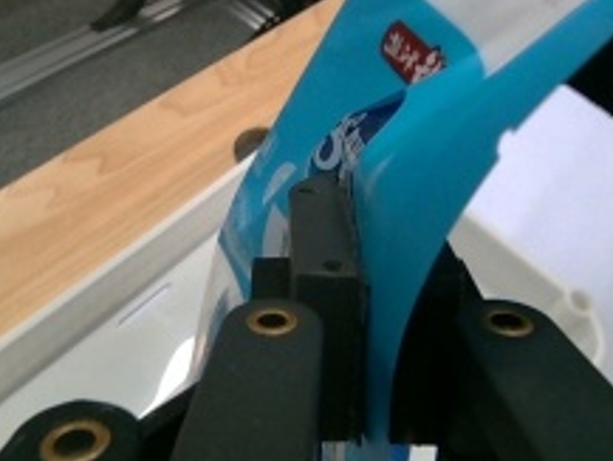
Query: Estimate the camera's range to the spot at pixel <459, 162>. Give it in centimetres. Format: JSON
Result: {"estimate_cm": 7.4}
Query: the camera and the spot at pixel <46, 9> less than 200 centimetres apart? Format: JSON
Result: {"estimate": true}
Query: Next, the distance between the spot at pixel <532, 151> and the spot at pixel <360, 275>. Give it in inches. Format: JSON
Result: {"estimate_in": 16.4}
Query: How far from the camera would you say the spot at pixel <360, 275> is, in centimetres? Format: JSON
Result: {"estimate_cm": 8.3}
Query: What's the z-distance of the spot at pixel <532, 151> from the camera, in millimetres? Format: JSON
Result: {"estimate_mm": 461}
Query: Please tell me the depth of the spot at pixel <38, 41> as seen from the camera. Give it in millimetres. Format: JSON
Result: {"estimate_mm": 1343}
